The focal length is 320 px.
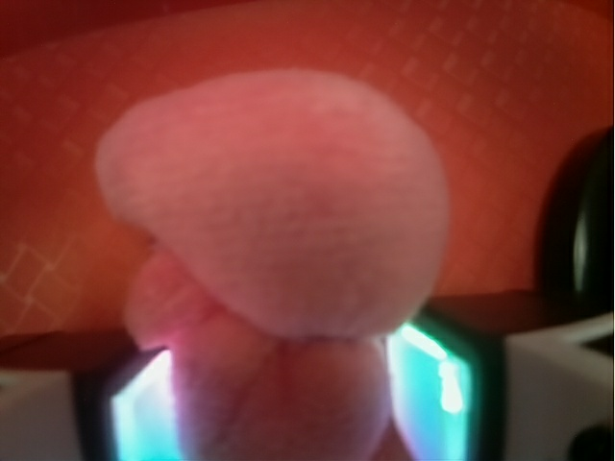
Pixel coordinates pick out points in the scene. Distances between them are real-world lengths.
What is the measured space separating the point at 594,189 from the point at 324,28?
0.074m

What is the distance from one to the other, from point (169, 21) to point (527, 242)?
0.103m

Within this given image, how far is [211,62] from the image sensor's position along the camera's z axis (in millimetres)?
73

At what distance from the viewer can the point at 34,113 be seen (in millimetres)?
68

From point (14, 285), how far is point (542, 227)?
12.3cm

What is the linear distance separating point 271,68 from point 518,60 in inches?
2.72

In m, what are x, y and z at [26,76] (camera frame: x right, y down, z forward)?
(-0.064, -0.038, 0.069)

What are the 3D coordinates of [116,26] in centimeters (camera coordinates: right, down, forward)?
(-4.3, -5.1, 7.2)

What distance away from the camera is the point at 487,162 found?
76mm

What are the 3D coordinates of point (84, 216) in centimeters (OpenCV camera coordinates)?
(-4.5, -0.4, 6.7)

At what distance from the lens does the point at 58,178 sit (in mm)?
67

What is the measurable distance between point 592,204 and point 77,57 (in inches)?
4.85

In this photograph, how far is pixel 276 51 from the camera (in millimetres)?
75

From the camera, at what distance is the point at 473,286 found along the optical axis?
7.2 cm

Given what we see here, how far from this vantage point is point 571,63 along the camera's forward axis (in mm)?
84

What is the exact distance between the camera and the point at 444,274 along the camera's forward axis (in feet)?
0.235

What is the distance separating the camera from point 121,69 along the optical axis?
0.071m

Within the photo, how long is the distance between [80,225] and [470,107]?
0.097 m
